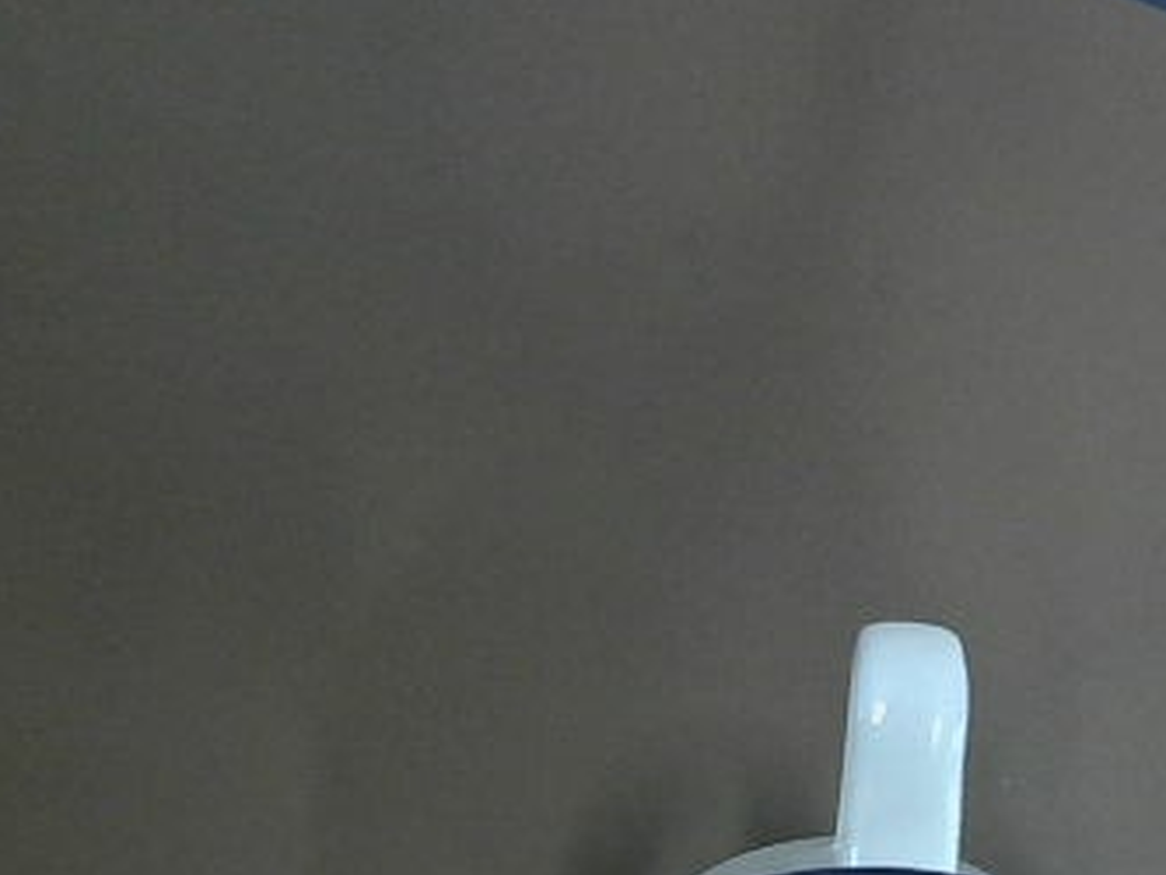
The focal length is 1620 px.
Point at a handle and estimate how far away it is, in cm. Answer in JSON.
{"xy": [908, 673], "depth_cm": 20.3}
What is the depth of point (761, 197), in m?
0.281
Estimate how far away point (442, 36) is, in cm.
28.2
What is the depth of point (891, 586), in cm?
28.2
